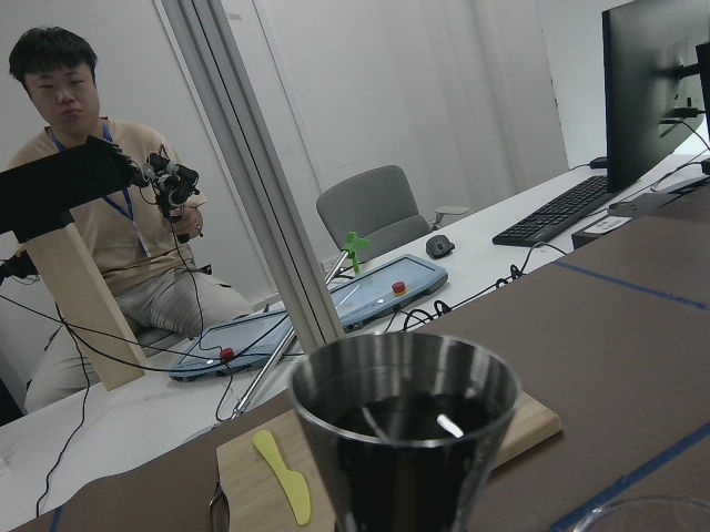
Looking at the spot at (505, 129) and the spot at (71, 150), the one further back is the spot at (505, 129).
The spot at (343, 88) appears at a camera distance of 2638 mm.
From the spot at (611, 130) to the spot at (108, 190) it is 1039 mm.
